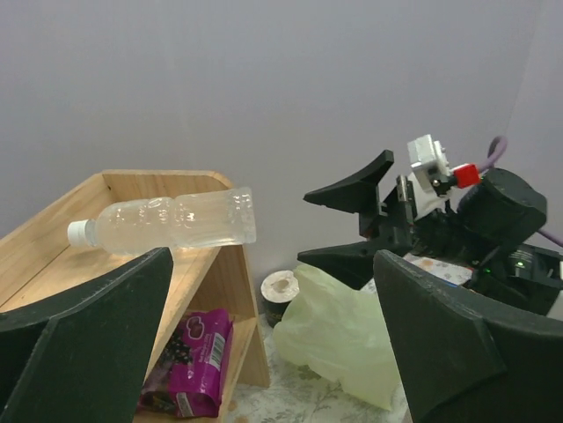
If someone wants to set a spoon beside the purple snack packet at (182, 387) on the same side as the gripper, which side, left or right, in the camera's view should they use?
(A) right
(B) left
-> (A)
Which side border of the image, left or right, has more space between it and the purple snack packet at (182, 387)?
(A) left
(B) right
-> (B)
